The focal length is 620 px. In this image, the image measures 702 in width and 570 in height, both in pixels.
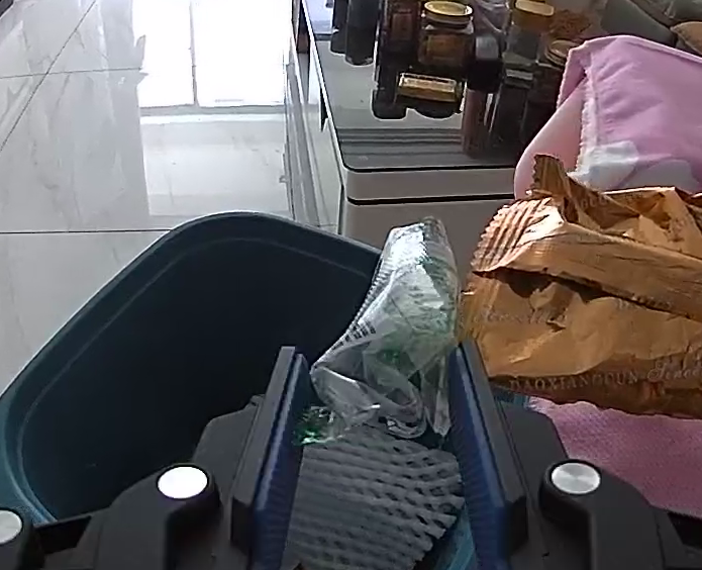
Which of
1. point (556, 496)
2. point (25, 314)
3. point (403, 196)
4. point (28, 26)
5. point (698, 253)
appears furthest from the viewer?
point (28, 26)

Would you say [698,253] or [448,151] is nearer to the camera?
[698,253]

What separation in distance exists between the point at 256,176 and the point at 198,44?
789 mm

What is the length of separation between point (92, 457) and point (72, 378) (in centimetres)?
4.9

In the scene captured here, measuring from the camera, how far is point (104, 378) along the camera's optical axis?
29.4cm

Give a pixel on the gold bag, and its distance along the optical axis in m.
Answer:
[631, 322], 0.137 m

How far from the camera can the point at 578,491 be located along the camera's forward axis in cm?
7.4

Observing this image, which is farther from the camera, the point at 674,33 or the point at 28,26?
the point at 28,26

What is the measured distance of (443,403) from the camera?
0.110 metres

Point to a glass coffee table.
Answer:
[328, 100]

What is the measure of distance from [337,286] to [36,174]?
4.438ft

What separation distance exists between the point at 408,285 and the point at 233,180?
1365mm

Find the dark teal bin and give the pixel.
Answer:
(86, 363)

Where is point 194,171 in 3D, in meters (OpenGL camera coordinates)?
(-0.379, 0.268, -1.450)

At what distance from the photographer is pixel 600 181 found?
25.0 centimetres

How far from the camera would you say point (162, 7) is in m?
2.170

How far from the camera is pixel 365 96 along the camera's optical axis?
0.989 meters

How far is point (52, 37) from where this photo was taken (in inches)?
76.25

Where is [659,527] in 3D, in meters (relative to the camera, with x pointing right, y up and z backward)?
(0.038, -0.032, -0.067)

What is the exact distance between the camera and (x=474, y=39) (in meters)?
0.975
